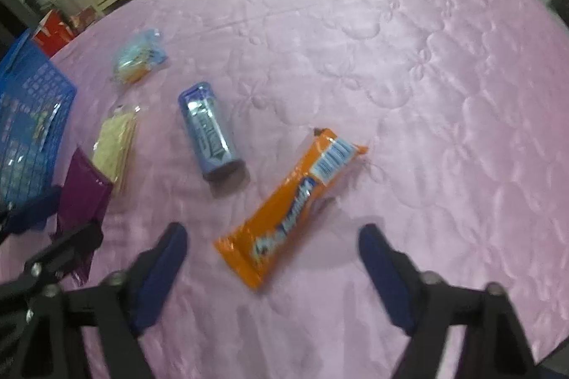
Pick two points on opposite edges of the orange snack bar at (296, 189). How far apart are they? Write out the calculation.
Physical size ≈ 10.5 cm
Endpoints: (233, 271), (338, 136)
Apparent size = √((338 − 233)² + (271 − 136)²) = 171 px
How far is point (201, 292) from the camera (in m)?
0.15
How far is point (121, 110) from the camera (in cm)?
23.3
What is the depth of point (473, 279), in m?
0.11
